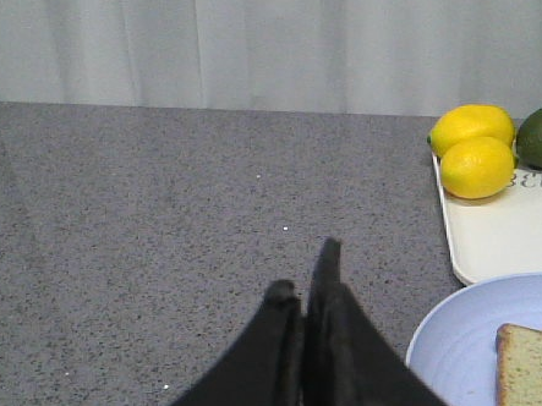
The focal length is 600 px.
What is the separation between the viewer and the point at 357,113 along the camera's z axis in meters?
0.769

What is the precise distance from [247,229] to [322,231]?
2.62 inches

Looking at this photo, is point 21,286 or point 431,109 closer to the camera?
point 21,286

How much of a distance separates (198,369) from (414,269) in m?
0.187

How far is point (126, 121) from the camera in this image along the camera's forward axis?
2.506ft

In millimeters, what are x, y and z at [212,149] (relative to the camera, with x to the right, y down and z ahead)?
(-66, -60, 683)

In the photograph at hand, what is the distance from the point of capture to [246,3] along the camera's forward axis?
2.349ft

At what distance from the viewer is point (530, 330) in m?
0.371

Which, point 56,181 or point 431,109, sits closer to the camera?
point 56,181

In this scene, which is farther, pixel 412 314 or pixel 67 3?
pixel 67 3

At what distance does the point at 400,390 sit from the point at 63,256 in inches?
18.60

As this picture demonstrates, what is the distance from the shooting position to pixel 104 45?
2.533ft

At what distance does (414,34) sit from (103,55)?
391 millimetres

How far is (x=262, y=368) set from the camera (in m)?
0.085

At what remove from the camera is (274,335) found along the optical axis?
3.77 inches

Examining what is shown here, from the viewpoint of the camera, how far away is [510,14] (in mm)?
678

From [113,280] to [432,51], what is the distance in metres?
0.466

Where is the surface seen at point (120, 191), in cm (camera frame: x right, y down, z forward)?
(-14.8, -1.2, 60.6)

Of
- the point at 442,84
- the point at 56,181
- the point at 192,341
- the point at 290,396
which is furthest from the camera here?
the point at 442,84

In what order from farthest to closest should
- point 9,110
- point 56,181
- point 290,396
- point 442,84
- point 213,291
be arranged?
1. point 9,110
2. point 442,84
3. point 56,181
4. point 213,291
5. point 290,396

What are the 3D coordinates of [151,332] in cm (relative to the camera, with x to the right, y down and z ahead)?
(-8.2, 8.9, 42.5)

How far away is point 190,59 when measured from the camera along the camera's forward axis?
2.505 feet

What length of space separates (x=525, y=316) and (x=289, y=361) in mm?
356
